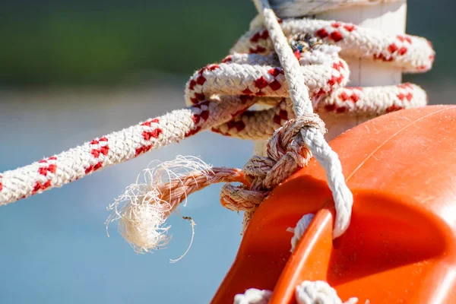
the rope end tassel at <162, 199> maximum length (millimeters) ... 72
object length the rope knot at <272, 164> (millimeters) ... 64
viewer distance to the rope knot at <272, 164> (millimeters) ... 457
